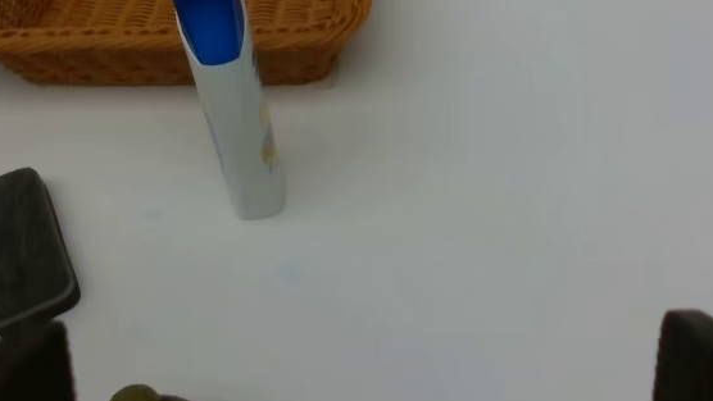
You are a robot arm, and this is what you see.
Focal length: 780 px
Operator: Please estimate the fingertips' distance from the white bottle.
Robot: It's 278 mm.
